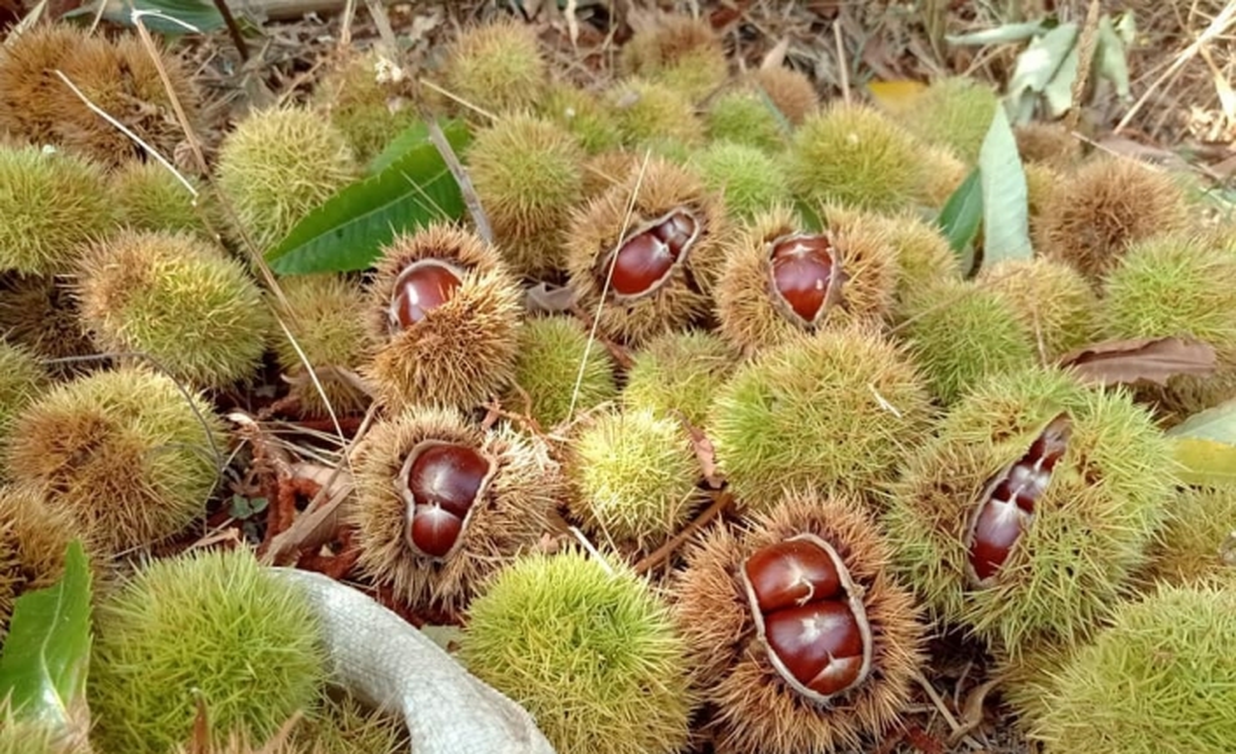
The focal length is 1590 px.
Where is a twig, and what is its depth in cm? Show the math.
Position in the image: (685, 532)
Opposite edges: (636, 572), (732, 495)
Apparent span = sqrt((732 - 636)**2 + (572 - 495)**2) = 123 px
Real span ~ 4.1 cm
Distance = focal length * real span / apparent span = 1590 * 4.1 / 123 = 53.0 cm
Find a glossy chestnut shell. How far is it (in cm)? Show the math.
Position in the image: (1012, 502)
Opposite edges: (969, 578), (1065, 415)
Apparent span = sqrt((1065 - 969)**2 + (578 - 415)**2) = 189 px
Real span ~ 5.6 cm
Distance = focal length * real span / apparent span = 1590 * 5.6 / 189 = 47.1 cm
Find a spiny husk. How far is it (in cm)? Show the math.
Position in the image: (1063, 522)
Opposite edges: (930, 606), (1144, 410)
Apparent span = sqrt((1144 - 930)**2 + (606 - 410)**2) = 290 px
Real span ~ 8.7 cm
Distance = focal length * real span / apparent span = 1590 * 8.7 / 290 = 47.7 cm
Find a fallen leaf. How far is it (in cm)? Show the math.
Position in the image: (1140, 361)
Opposite edges: (1060, 364), (1214, 357)
Apparent span = sqrt((1214 - 1060)**2 + (364 - 357)**2) = 154 px
Real span ~ 5.2 cm
Distance = focal length * real span / apparent span = 1590 * 5.2 / 154 = 53.7 cm
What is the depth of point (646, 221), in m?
0.567
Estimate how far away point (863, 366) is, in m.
0.499
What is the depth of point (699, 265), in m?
0.562
